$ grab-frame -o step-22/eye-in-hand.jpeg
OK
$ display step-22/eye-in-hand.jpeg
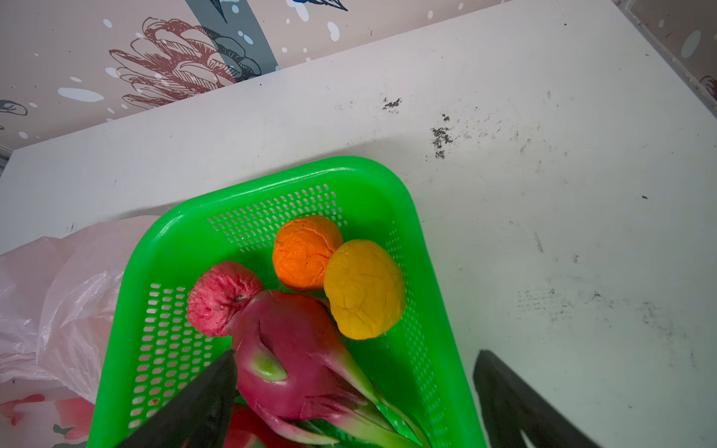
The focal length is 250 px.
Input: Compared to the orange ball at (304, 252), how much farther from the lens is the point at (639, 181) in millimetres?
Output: Approx. 37 mm.
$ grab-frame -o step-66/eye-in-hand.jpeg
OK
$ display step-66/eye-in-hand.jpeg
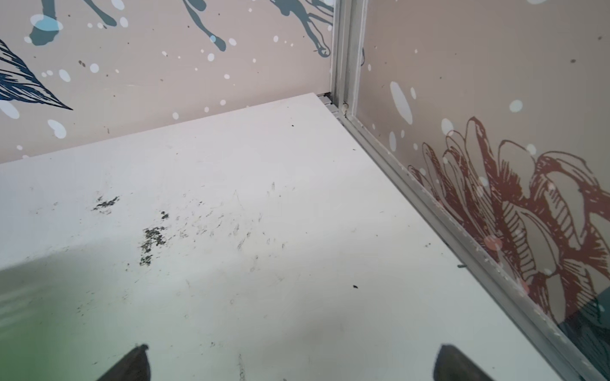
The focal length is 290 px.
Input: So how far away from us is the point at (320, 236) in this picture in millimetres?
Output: Approx. 305 mm.
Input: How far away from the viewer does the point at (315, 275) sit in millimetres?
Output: Approx. 273 mm.
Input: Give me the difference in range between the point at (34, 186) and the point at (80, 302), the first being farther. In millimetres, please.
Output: Approx. 106 mm.
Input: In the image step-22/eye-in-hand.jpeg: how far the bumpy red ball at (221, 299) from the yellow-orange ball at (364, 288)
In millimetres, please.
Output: Approx. 144 mm.
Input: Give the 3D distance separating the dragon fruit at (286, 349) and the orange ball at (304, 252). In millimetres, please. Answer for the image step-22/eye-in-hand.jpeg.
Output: Approx. 75 mm.
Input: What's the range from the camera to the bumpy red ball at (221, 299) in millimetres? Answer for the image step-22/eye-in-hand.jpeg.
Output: Approx. 236 mm.
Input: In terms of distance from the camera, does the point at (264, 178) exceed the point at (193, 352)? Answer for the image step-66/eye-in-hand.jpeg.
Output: Yes.
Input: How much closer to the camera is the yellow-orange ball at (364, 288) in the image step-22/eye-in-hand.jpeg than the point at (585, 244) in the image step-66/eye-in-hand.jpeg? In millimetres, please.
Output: 58 mm.
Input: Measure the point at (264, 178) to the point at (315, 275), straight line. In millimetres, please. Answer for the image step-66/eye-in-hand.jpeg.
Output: Approx. 145 mm.
